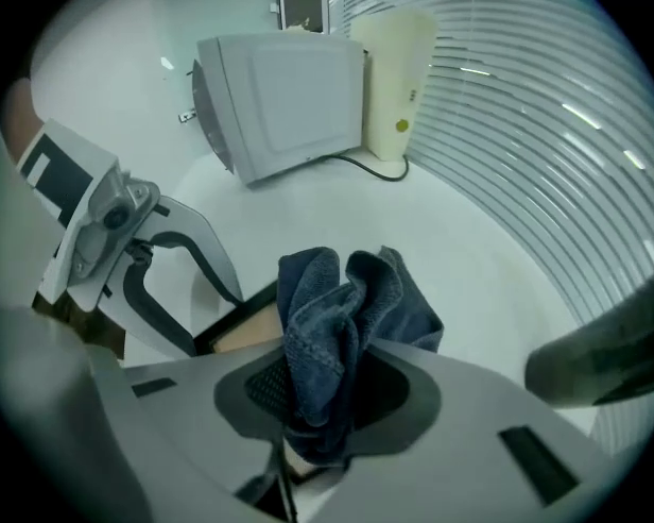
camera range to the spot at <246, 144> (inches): 8
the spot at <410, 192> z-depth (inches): 10
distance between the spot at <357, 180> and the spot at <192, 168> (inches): 24
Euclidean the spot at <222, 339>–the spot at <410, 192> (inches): 13
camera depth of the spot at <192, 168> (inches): 18
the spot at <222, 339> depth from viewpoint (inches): 5
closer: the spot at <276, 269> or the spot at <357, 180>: spot at <276, 269>
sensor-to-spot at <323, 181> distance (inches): 11
